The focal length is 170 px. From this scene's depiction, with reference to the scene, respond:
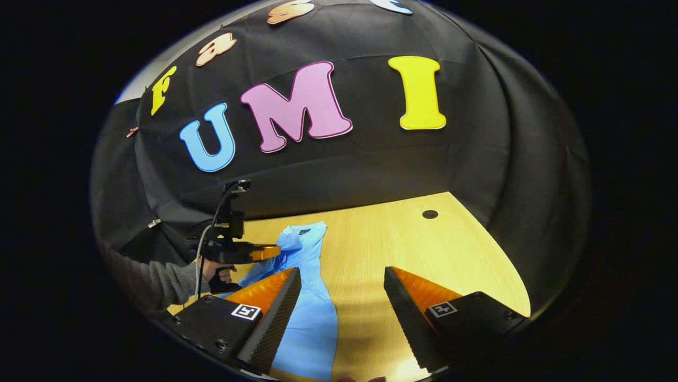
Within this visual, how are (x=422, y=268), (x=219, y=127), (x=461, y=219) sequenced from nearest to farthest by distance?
(x=422, y=268), (x=461, y=219), (x=219, y=127)

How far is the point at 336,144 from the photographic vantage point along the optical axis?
20.77 inches

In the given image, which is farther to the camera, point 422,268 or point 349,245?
point 349,245

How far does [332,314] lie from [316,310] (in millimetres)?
39

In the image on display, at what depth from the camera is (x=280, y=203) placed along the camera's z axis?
26.89 inches

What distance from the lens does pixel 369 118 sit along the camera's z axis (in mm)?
465

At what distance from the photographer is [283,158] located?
56.5 cm

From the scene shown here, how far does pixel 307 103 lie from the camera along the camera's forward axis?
0.446m

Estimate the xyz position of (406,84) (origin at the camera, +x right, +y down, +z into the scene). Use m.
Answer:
(0.197, -0.368, 0.370)

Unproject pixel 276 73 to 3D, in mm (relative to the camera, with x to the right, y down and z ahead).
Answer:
(-204, -446, 384)

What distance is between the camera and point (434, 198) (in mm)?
559

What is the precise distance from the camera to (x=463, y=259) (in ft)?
0.963

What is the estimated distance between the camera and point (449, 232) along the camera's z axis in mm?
389

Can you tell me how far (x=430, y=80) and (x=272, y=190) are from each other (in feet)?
2.382

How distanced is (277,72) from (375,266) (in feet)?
2.300

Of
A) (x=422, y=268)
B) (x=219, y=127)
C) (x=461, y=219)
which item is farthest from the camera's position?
(x=219, y=127)

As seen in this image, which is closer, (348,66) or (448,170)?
(348,66)

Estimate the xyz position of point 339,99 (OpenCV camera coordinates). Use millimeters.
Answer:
(1, -324, 434)

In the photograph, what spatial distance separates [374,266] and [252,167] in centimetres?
56.5

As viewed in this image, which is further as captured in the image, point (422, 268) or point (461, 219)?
point (461, 219)

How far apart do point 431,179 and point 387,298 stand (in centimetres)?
49.0

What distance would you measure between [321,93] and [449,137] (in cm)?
44.7

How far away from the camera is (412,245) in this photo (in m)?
0.396
